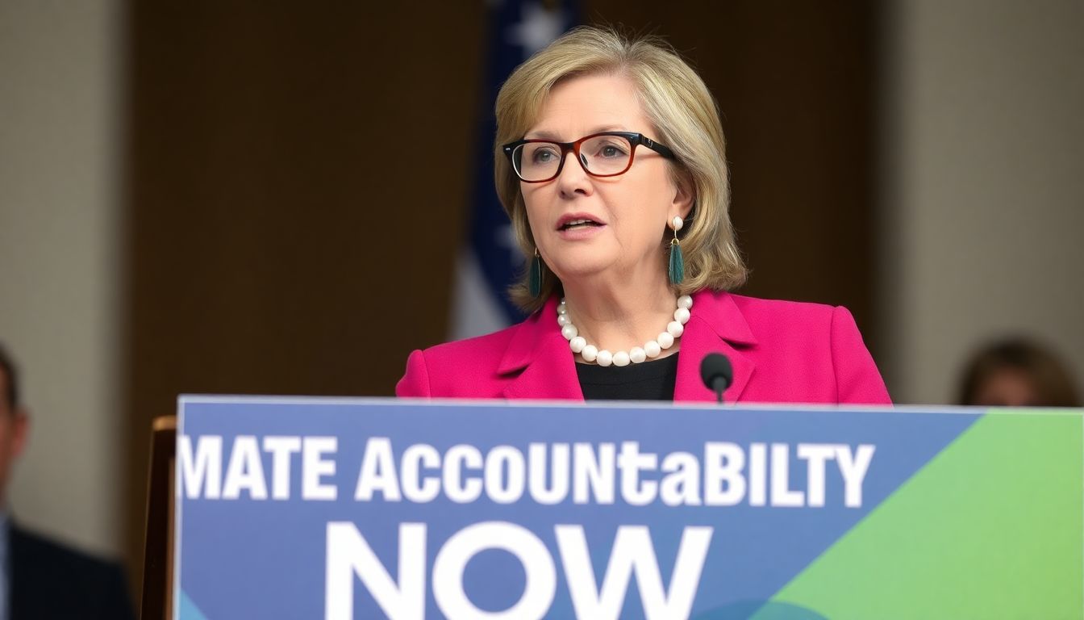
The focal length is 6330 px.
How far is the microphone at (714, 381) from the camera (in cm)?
524.1
